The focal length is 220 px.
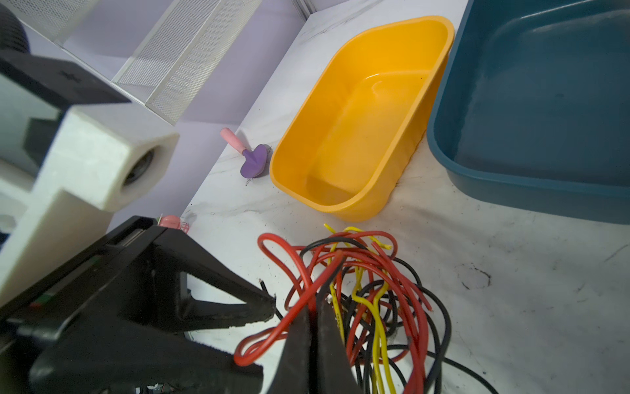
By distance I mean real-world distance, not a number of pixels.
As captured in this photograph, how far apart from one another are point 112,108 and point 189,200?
1.881ft

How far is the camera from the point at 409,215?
0.764 feet

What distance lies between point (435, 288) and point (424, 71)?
25.2cm

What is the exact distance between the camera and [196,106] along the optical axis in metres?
0.54

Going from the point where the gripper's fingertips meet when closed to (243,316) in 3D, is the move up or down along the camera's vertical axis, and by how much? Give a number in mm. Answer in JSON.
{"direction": "down", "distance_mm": 24}

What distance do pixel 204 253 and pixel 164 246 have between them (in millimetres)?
22

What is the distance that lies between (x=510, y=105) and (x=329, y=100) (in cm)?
21.4

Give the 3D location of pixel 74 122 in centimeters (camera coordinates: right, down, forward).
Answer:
(-6.9, -1.8, 6.4)

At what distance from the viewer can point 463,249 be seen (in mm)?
195

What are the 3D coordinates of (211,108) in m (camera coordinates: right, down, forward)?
(-0.253, -0.194, 0.559)

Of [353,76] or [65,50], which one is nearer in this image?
[353,76]

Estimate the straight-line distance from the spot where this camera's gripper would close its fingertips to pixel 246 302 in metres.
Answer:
0.06

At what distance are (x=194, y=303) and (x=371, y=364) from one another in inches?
4.94

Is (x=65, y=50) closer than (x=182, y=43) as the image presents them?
Yes

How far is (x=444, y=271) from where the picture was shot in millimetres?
196

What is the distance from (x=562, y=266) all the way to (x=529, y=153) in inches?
3.60

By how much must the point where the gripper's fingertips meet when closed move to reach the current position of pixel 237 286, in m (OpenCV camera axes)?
(-0.043, 0.003, 0.038)

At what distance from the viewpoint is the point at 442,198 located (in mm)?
223

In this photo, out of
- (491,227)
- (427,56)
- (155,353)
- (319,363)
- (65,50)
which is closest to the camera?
(319,363)

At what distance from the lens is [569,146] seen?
18.2 centimetres

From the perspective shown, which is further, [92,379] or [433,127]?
[433,127]

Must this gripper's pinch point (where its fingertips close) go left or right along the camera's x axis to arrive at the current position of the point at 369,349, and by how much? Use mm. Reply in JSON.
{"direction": "right", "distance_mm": 37}

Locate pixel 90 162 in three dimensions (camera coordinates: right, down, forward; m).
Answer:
(-0.068, -0.008, 0.068)

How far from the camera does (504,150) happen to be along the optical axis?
0.680 ft

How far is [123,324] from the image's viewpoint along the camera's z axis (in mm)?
90

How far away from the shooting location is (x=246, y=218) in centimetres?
38.7

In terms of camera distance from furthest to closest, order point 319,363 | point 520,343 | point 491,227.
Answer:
point 491,227 → point 520,343 → point 319,363
